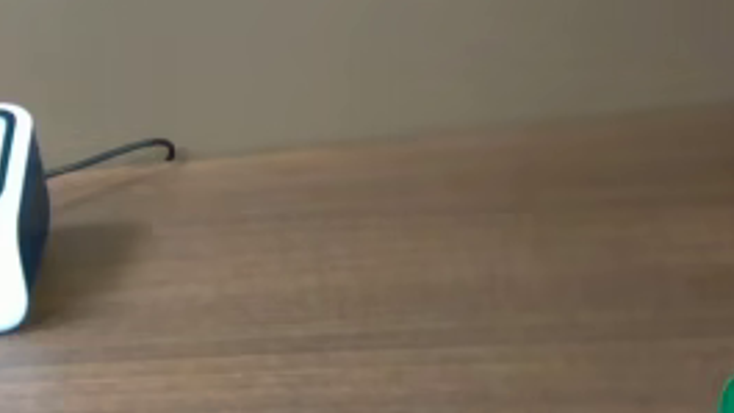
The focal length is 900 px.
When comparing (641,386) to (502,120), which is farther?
(502,120)

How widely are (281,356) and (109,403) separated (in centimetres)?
8.2

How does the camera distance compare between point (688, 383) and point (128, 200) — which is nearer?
point (688, 383)

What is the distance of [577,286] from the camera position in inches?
18.05

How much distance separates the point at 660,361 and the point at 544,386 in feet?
0.168

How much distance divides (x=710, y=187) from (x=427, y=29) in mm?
196

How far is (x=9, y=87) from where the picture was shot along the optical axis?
605mm

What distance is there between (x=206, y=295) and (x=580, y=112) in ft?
0.998

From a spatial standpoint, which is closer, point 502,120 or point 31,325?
point 31,325

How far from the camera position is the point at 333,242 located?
0.514m

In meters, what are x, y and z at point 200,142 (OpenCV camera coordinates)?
(-0.120, -0.046, 0.633)

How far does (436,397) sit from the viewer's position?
0.391 meters

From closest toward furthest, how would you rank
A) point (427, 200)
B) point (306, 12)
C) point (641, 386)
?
point (641, 386)
point (427, 200)
point (306, 12)

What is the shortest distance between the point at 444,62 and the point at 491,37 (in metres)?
0.034

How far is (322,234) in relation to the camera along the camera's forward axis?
0.521m

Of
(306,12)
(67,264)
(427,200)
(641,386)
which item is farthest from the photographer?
(306,12)

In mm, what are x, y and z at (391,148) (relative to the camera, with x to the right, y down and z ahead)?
(15, -40, 620)

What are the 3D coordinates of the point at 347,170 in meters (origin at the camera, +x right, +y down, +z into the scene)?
(-0.014, -0.024, 0.594)

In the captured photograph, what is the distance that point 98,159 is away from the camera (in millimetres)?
633

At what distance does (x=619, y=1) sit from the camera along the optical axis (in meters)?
0.603

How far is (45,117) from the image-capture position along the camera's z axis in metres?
0.618

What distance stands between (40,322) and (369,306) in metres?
0.174

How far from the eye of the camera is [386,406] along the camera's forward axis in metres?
0.389
